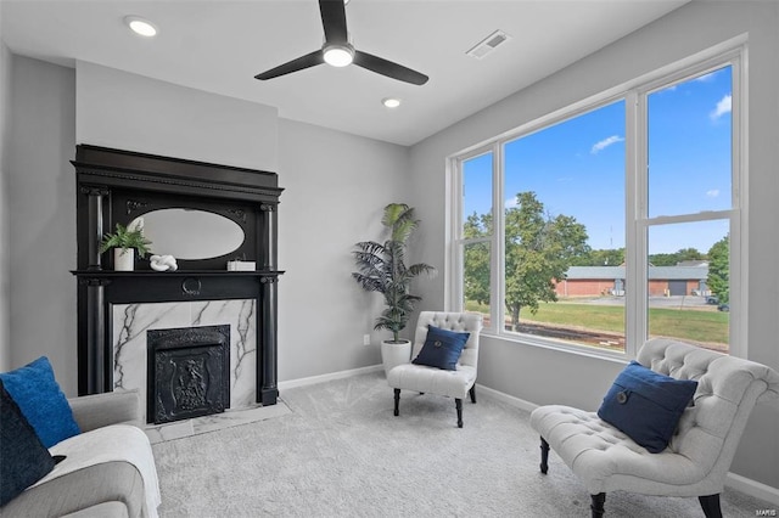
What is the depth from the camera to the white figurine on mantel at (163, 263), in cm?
294.5
